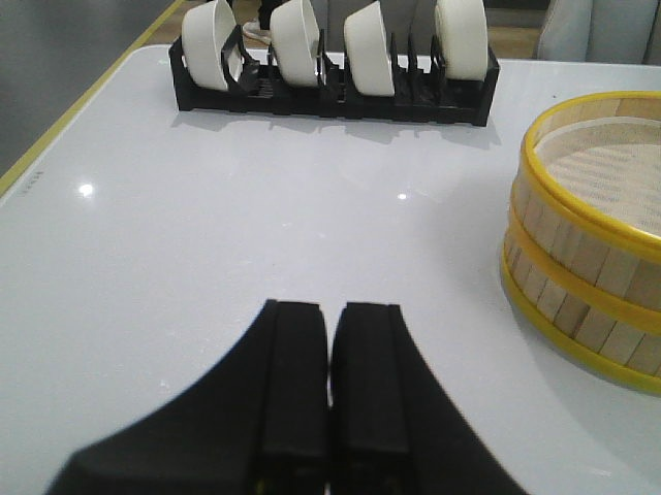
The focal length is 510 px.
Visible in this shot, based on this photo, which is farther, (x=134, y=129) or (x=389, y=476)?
(x=134, y=129)

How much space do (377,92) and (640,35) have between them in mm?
626

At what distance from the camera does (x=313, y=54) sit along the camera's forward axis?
0.655 meters

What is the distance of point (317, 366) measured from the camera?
3.61 inches

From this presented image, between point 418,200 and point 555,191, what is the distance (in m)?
0.201

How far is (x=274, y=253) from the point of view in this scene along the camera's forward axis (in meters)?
0.465

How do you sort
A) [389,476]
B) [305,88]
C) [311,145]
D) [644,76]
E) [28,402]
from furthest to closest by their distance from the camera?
[644,76] → [305,88] → [311,145] → [28,402] → [389,476]

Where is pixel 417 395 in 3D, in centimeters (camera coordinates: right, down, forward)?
(1.5, 2.9, 8.6)

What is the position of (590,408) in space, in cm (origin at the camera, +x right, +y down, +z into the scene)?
(17.9, 12.8, 35.3)

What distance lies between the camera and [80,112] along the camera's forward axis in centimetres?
65.2

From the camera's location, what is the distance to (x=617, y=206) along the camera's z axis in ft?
1.259

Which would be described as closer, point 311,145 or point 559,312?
point 559,312

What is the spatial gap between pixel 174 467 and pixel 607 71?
917mm

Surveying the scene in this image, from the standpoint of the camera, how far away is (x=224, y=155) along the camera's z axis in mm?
590

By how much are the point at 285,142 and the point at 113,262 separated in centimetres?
25.3

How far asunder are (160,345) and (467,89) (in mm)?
490

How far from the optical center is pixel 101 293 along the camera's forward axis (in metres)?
0.421

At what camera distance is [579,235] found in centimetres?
33.2

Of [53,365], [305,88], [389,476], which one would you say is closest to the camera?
[389,476]

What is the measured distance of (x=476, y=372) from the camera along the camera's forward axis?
373 mm

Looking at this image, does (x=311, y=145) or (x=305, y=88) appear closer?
(x=311, y=145)

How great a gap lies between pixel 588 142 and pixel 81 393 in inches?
17.32

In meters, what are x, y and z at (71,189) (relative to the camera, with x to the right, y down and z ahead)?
(-0.269, -0.037, 0.528)
